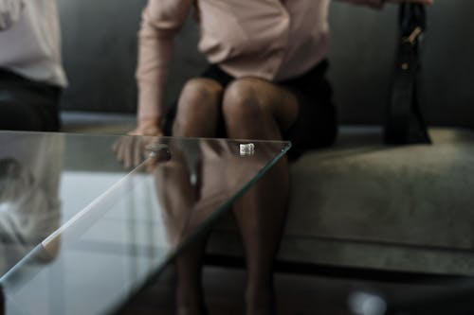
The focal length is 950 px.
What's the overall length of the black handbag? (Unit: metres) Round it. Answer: about 0.3 metres
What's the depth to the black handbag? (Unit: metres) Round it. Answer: about 2.3 metres
